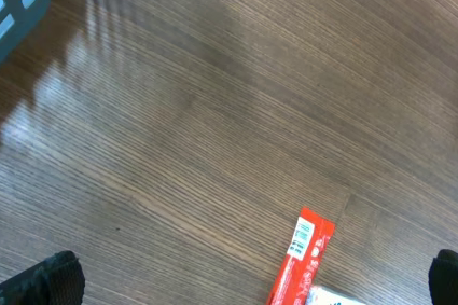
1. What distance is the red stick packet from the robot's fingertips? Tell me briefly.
Close to 21.7 cm.
